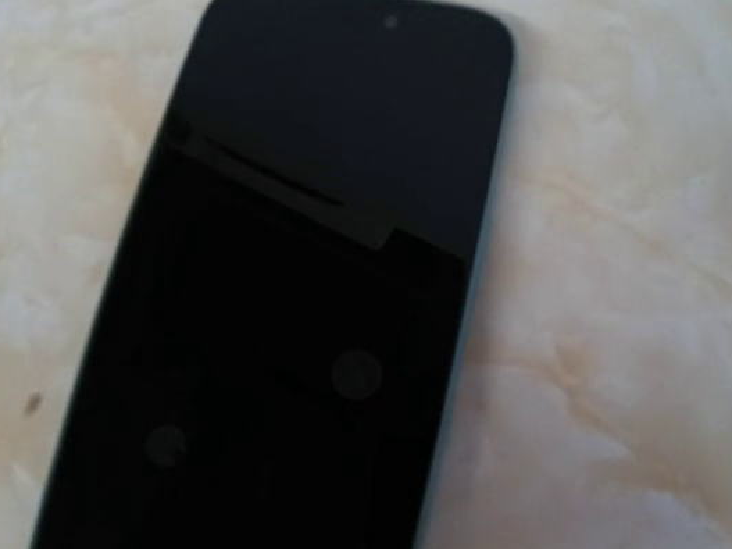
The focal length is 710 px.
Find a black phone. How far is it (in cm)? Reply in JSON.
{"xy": [239, 480], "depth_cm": 12.5}
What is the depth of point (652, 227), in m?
0.14
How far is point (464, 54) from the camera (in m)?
0.14
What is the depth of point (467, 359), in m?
0.14
